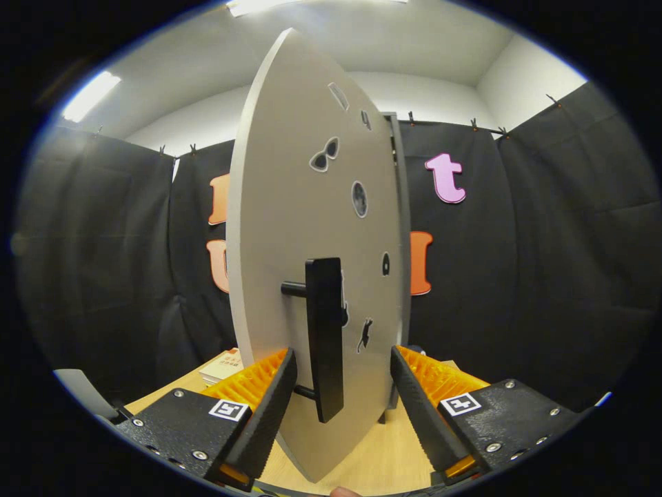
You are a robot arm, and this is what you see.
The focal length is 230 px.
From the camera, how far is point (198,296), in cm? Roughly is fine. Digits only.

98

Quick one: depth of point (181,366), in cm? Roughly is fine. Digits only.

85

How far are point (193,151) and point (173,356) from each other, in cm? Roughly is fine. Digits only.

137

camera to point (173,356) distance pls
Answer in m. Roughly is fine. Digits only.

0.84

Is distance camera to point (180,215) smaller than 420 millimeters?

No

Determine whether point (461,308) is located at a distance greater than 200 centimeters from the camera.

No

